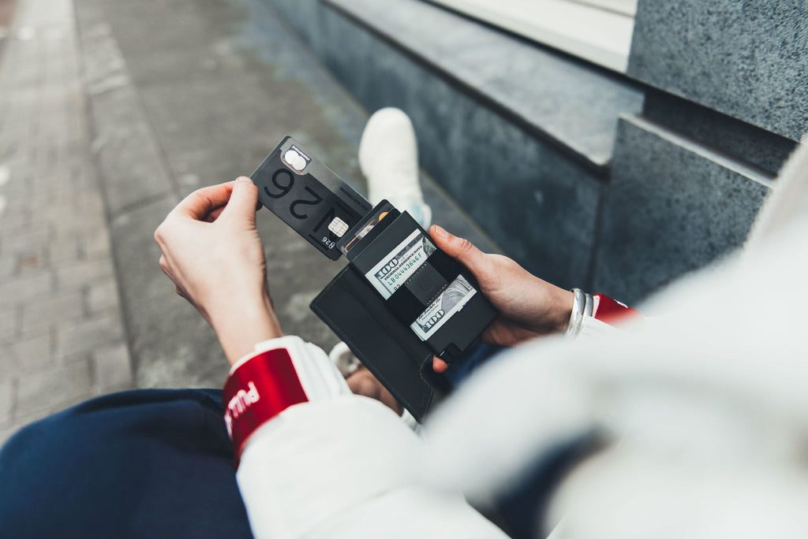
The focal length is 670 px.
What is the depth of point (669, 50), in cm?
70.1
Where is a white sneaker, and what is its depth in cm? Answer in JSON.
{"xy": [393, 164], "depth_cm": 89.0}
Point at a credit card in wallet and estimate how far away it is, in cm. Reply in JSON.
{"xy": [308, 196], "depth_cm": 58.7}
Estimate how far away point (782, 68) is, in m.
0.597
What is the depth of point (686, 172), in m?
0.721
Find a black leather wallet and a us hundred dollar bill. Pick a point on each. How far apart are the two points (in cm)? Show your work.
Black leather wallet: at (401, 314), depth ≈ 55.4 cm
Us hundred dollar bill: at (400, 264), depth ≈ 54.2 cm
Difference across the image ≈ 4.1 cm
Depth difference = 55.4 − 54.2 = 1.2 cm
Straight-line distance = √(difference across the image² + depth difference²) = √(4.1² + 1.2²) = 4.3 cm
